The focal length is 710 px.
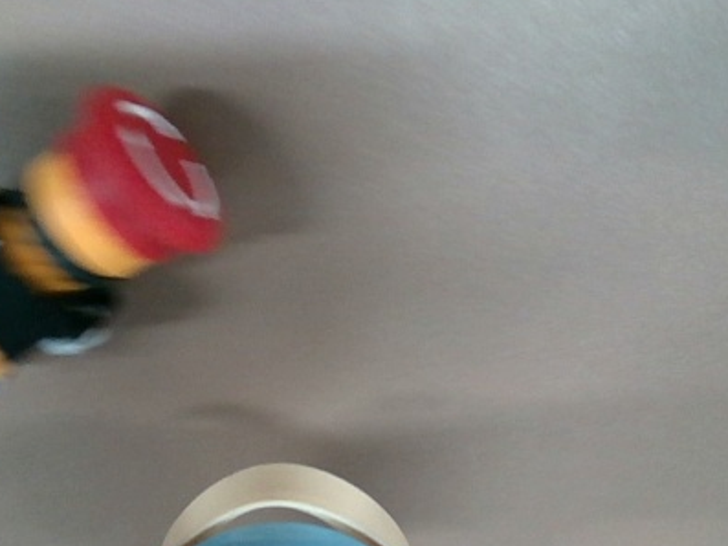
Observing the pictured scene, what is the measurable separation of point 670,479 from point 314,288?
113mm

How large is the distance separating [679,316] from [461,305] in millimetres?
56

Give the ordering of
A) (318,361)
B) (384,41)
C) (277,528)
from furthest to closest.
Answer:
(318,361), (384,41), (277,528)

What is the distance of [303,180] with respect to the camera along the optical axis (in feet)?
0.556

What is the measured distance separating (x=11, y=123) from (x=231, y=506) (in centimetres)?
10.1

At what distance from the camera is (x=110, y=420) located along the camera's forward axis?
0.603 ft

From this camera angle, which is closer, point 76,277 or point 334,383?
point 76,277

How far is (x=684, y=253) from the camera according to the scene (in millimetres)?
179

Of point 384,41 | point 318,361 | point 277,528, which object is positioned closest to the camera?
point 277,528

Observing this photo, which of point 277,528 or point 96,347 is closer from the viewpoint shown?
point 277,528

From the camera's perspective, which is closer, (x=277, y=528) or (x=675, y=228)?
(x=277, y=528)

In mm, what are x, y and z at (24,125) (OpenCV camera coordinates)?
(-78, -34, 162)

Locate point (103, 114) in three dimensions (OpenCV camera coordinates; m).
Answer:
(-0.050, -0.030, 0.136)

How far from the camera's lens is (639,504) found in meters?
0.199

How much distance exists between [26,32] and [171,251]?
0.200 ft

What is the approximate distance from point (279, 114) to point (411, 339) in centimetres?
6.4

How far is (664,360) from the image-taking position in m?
0.187

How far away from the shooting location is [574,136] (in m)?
0.170

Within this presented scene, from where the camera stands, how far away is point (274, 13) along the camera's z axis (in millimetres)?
159

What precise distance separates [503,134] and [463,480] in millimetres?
93

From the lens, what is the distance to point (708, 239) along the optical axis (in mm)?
178

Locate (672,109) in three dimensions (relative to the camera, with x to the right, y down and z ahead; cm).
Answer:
(7.0, -3.7, 16.9)

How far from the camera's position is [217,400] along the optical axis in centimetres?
18.4
